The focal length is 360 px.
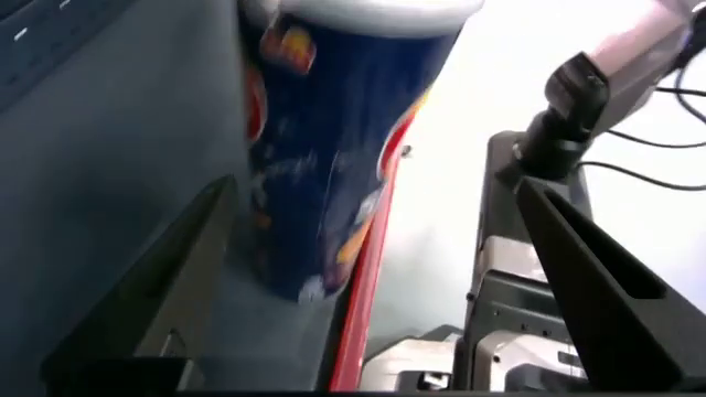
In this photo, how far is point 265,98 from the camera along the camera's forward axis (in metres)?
0.129

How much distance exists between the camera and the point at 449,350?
0.953 meters

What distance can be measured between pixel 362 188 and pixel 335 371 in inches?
5.11

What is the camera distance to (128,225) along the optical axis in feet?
0.825

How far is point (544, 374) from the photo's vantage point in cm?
38.5

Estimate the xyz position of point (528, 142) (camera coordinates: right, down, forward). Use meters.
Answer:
(0.249, -0.087, 0.502)

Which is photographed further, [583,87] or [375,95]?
[583,87]

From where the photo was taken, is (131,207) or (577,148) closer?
(131,207)

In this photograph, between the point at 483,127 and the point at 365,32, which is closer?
the point at 365,32

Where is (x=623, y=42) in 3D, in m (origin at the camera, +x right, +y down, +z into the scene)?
(0.282, -0.168, 0.370)

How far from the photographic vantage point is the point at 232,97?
13.38 inches

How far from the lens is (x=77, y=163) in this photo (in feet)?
0.889

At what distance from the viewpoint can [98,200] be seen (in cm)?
25.8

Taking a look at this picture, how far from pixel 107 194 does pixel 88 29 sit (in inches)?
7.86

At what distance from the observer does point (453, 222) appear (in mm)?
1459

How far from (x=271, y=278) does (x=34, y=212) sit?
0.169 metres
